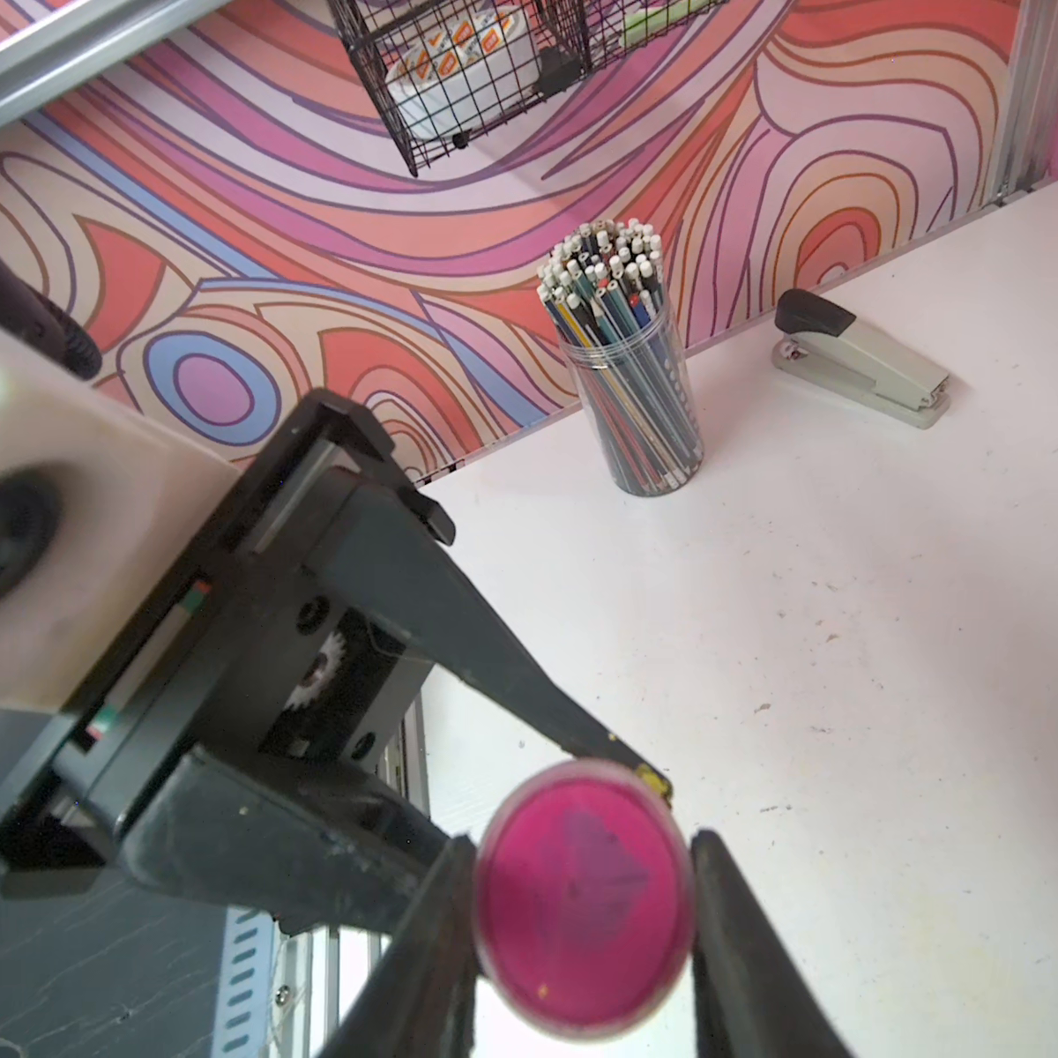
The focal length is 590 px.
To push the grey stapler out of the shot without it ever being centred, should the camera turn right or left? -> Left.
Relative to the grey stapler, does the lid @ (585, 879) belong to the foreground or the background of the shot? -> The foreground.
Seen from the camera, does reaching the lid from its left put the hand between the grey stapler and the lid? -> No.
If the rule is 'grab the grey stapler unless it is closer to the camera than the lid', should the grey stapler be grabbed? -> Yes.
